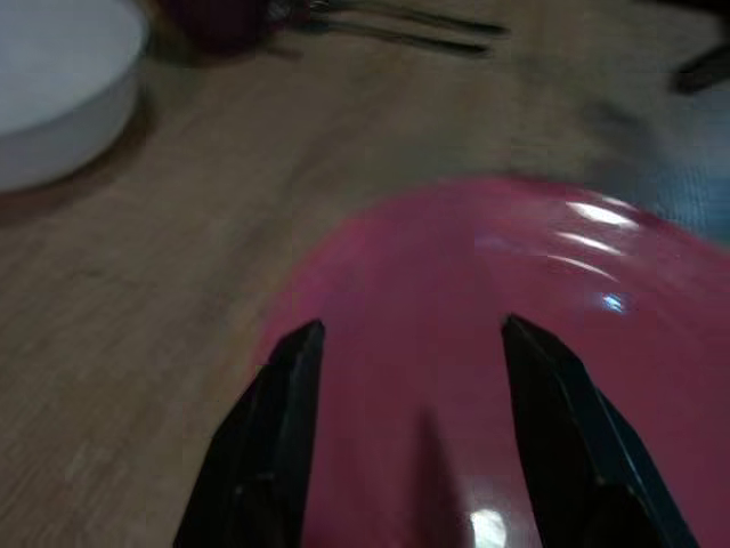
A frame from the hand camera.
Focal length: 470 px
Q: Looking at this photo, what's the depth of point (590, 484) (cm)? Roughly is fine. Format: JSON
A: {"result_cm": 6}
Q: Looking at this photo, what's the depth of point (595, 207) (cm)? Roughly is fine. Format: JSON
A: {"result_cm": 22}
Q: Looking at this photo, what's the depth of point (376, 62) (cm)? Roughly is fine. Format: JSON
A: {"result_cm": 31}
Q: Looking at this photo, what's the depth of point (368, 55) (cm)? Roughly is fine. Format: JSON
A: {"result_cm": 32}
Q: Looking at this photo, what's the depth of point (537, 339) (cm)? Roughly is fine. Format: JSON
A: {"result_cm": 9}
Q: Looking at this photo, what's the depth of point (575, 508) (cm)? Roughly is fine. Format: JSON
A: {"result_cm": 7}
